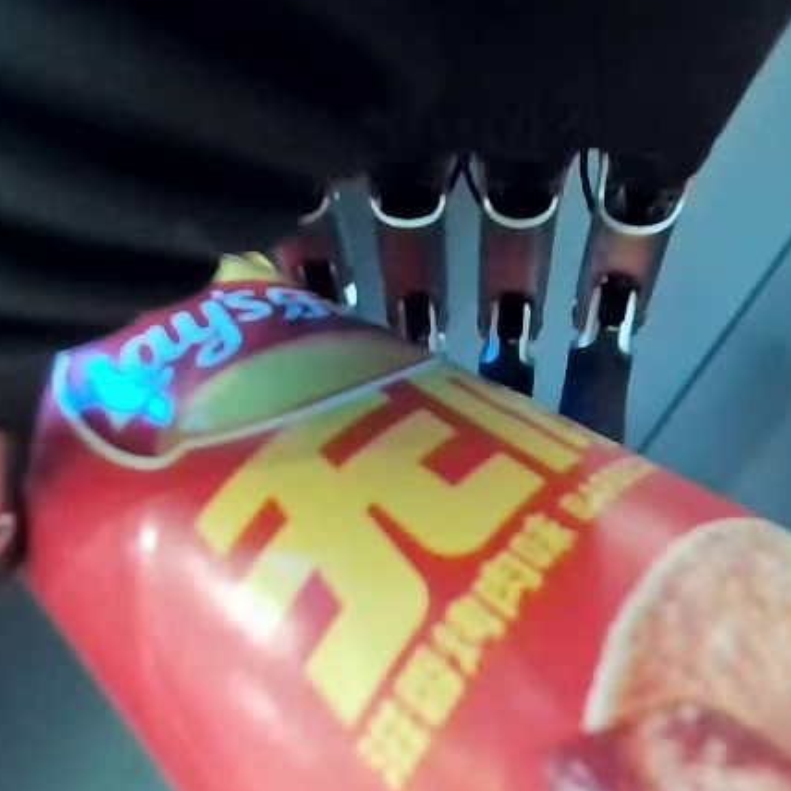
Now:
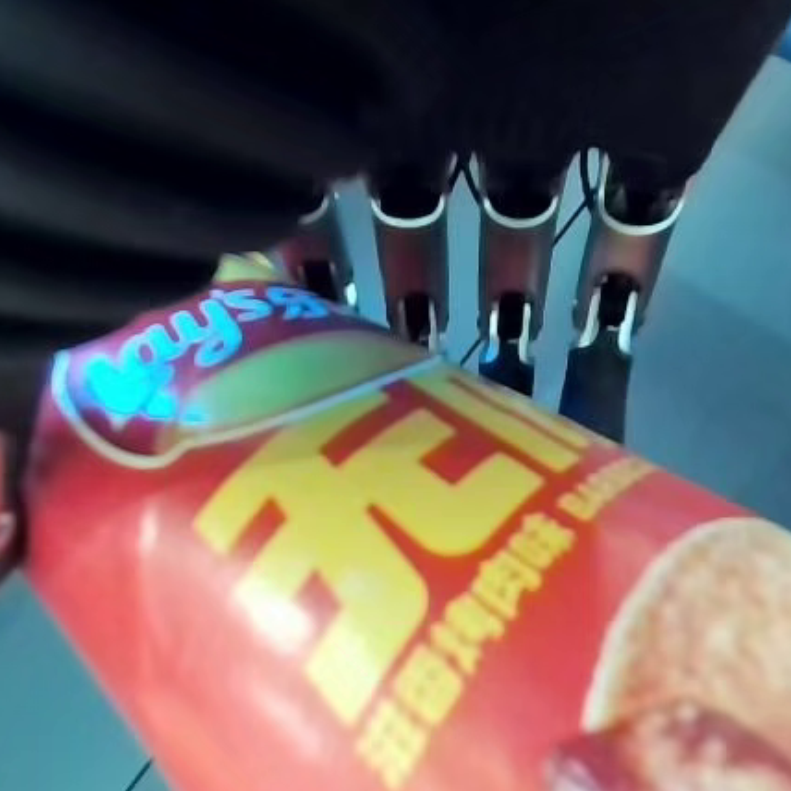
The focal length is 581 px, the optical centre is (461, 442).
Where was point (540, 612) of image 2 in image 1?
moved
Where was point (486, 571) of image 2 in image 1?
moved
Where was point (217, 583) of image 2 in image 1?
moved
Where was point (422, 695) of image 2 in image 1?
moved
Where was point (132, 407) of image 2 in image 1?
moved
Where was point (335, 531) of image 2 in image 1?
moved
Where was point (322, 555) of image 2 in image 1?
moved
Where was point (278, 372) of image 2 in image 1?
moved
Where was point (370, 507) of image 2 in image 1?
moved
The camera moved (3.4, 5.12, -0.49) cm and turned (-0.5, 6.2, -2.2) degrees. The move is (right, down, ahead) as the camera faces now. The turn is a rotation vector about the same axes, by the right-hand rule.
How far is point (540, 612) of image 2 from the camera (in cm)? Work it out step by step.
Match in image 1: it moved, so can't triangulate
Estimated depth ≈ 6.0 cm
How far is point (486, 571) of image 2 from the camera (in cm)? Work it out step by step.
Match in image 1: it moved, so can't triangulate
Estimated depth ≈ 6.4 cm
